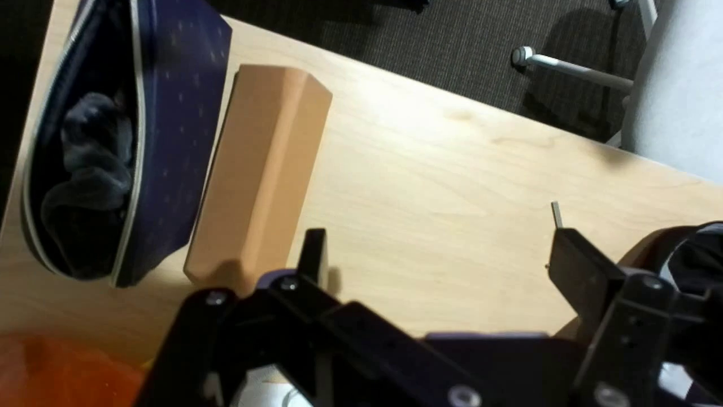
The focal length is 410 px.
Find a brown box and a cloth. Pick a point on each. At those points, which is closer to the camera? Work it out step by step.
Brown box: at (279, 102), depth ≈ 26.6 cm
Cloth: at (83, 202), depth ≈ 19.9 cm
Compare the depths: 19.9 < 26.6
Answer: cloth
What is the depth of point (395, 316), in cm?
36.3
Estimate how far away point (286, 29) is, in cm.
103.4
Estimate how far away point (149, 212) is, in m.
0.217
